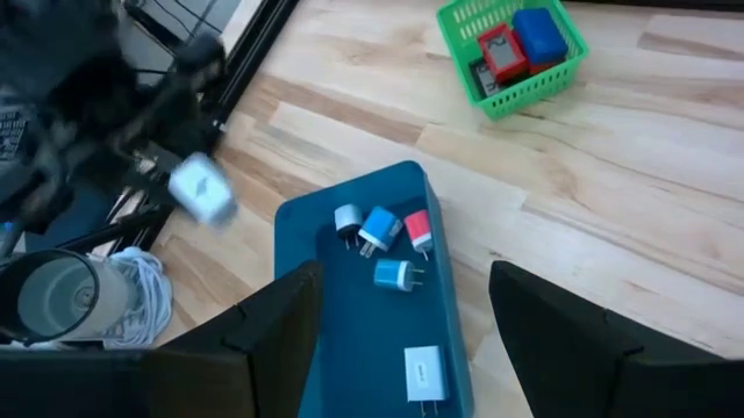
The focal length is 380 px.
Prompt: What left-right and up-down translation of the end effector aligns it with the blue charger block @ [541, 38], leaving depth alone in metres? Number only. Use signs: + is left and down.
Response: -0.160, -0.086

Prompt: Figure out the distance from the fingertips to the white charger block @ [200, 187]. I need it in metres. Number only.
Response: 0.192

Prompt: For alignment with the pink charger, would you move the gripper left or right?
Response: right

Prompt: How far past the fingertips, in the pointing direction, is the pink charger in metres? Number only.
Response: 0.271

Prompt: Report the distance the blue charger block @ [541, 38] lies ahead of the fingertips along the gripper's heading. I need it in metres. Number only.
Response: 0.321

